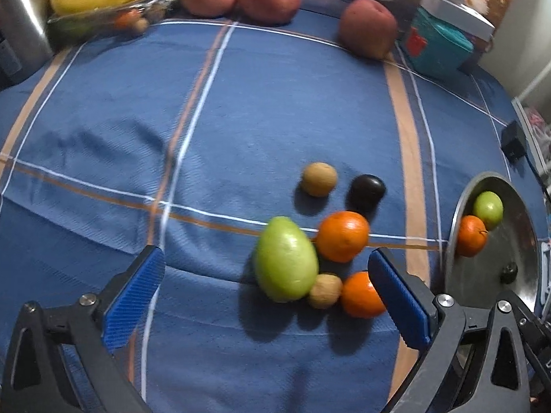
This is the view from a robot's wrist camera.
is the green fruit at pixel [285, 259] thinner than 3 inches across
Yes.
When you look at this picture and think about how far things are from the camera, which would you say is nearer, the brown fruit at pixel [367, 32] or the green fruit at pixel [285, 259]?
The green fruit.
